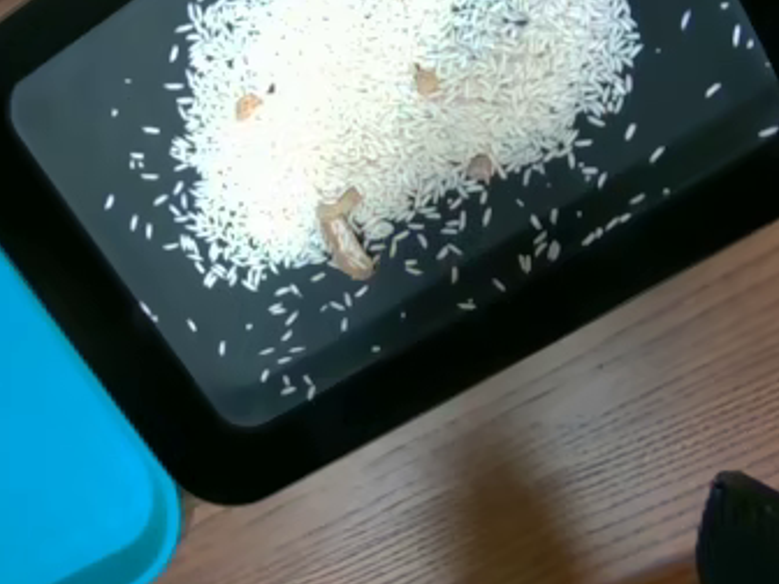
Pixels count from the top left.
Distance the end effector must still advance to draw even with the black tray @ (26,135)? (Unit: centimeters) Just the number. 20.7
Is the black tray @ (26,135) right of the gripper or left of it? left
